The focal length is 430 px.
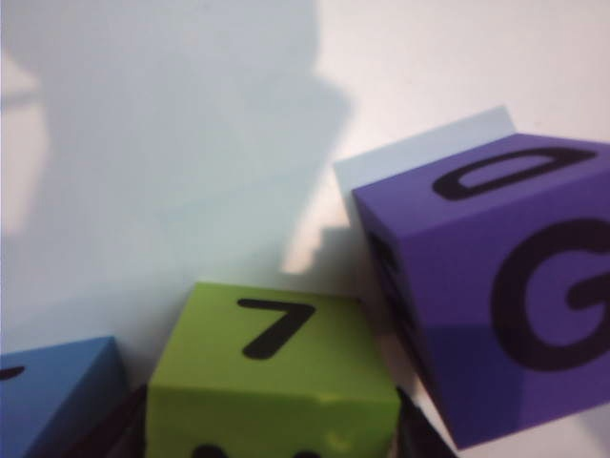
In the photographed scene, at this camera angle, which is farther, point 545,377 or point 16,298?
point 16,298

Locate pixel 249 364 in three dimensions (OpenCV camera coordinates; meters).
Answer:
(-0.013, 0.028, 0.091)

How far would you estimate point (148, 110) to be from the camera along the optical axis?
11.6cm

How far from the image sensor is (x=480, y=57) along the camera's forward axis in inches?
4.70

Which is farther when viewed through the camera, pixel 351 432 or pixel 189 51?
pixel 189 51

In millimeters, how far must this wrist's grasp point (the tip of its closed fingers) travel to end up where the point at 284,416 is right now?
12

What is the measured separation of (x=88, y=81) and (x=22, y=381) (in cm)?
8.0

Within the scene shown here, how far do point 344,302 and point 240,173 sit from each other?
0.049m

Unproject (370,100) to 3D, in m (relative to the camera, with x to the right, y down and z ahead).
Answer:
(0.016, -0.036, 0.120)

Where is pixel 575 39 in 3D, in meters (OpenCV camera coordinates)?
(0.073, -0.053, 0.120)

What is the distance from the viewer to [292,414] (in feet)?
0.274

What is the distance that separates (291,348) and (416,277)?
0.116 ft

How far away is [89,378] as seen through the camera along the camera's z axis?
115 mm

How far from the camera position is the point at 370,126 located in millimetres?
122

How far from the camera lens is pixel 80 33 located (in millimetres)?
110

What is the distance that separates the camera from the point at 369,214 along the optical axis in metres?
0.106

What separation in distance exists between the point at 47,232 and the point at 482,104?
0.128 m

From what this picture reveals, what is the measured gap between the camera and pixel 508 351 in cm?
8.6

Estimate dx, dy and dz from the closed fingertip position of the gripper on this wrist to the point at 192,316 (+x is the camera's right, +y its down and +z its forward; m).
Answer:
(-0.021, -0.016, 0.013)

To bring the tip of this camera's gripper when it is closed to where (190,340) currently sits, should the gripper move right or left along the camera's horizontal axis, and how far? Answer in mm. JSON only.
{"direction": "left", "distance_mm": 18}

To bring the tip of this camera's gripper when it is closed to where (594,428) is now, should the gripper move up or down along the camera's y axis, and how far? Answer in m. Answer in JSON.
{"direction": "down", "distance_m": 0.034}

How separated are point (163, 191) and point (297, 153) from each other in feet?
0.130

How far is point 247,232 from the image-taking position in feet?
0.418

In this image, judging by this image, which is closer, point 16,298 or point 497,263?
point 497,263

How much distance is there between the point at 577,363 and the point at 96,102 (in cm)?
12.9
